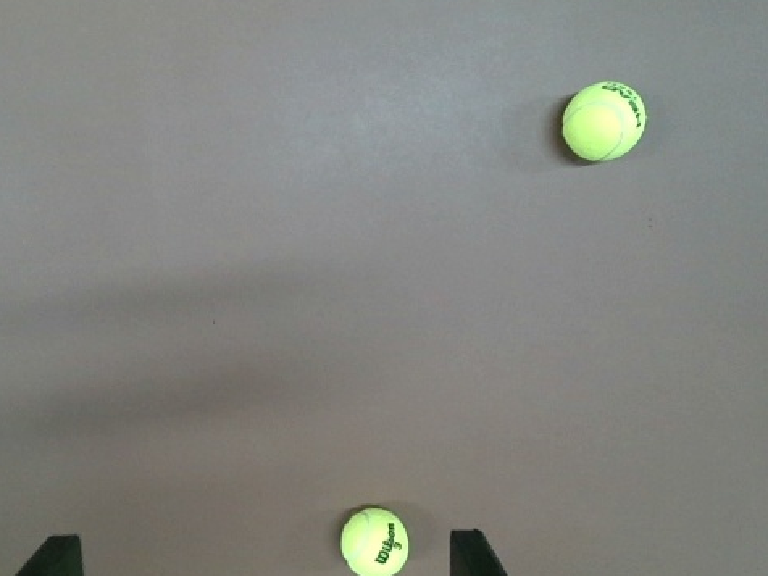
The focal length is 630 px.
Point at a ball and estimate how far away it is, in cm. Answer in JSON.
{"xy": [604, 116], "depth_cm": 52.7}
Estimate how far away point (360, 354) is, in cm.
62.7
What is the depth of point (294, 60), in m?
0.570
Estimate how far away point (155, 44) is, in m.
0.567
